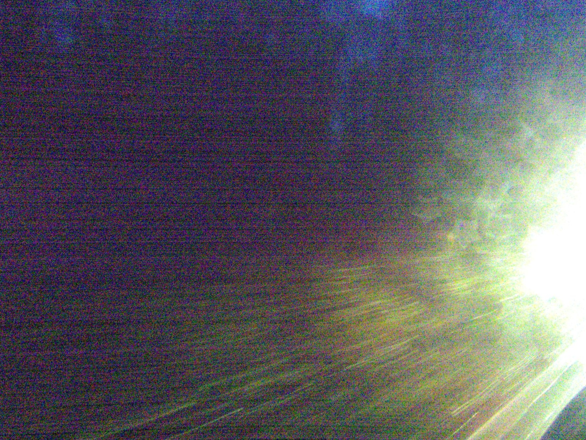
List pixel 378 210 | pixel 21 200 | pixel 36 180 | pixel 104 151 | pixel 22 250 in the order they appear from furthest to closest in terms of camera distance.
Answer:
pixel 104 151 → pixel 378 210 → pixel 36 180 → pixel 21 200 → pixel 22 250

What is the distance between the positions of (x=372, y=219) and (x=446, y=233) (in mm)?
1686

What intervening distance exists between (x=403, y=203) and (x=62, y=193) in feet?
23.8

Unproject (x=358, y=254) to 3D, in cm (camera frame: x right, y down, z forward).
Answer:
(91, 47, 511)

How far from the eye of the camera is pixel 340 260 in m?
4.75

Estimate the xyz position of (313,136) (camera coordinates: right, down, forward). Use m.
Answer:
(0.46, -1.78, 8.08)

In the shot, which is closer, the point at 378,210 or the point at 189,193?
the point at 189,193

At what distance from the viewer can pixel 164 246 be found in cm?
376

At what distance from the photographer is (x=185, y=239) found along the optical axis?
396 cm

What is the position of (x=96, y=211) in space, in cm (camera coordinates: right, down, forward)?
(-219, -10, 407)

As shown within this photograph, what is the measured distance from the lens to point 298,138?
914 centimetres

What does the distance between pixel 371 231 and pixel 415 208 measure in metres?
2.66

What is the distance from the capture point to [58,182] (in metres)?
4.91

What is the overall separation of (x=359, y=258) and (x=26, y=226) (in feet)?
12.4

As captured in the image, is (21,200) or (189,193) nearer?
(21,200)

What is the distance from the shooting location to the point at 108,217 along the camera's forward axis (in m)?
3.93

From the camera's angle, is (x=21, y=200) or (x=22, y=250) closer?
(x=22, y=250)

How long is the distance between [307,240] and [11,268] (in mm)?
3167

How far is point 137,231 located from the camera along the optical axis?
12.7 ft

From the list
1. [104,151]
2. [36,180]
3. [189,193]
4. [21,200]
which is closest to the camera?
[21,200]

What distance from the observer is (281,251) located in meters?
4.45

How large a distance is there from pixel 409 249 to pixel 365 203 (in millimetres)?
2041

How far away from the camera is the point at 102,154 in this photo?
492 inches
